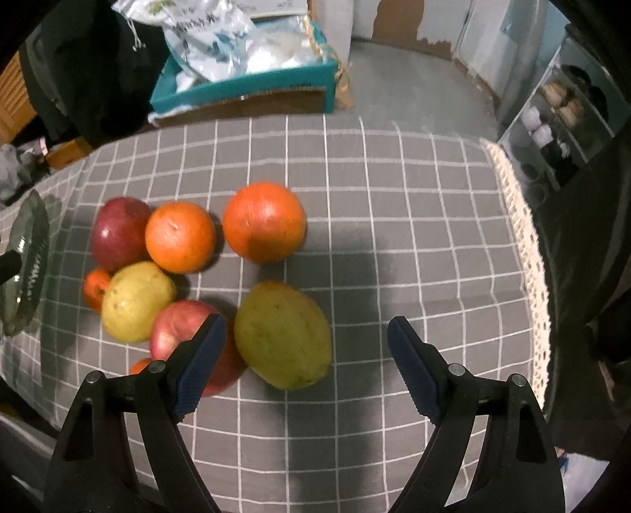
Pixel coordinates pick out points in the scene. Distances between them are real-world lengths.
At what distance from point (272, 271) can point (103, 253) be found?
0.517ft

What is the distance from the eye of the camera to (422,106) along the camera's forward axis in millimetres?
793

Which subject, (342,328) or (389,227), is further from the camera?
(389,227)

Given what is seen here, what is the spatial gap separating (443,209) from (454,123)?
0.892 meters

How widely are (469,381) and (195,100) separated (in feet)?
1.605

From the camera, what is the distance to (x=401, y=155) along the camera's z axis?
227 mm

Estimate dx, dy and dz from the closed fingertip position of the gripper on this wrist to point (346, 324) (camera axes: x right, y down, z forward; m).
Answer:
(0.033, 0.021, 0.066)

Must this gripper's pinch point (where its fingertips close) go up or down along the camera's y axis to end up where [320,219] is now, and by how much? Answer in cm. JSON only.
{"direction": "up", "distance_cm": 6.9}

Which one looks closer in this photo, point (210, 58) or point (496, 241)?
point (496, 241)

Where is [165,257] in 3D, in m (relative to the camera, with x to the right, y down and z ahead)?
(-0.110, 0.002, 0.169)

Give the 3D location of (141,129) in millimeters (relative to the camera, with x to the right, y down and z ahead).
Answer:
(-545, -419, 595)

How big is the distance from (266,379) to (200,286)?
0.111 metres

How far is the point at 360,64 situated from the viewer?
0.900m

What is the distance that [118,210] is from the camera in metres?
0.160

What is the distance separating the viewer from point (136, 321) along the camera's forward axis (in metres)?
0.146

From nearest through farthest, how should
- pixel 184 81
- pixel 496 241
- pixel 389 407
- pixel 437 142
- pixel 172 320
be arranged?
pixel 172 320
pixel 389 407
pixel 496 241
pixel 437 142
pixel 184 81

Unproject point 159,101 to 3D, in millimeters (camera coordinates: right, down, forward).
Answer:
(-261, -275, 311)

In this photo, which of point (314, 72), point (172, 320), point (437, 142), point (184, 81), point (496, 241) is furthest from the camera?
point (184, 81)

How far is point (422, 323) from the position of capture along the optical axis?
0.188 metres

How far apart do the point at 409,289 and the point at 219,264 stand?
17.3cm

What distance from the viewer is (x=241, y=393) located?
173 mm

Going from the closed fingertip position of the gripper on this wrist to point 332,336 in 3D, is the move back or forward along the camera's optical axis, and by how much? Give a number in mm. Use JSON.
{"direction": "forward", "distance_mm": 63}

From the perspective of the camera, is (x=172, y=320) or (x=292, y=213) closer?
(x=172, y=320)

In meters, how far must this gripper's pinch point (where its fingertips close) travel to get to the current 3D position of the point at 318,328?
0.017

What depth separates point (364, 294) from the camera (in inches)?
7.97

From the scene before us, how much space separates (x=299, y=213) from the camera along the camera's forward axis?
18.4 cm

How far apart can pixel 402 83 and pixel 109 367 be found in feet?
4.280
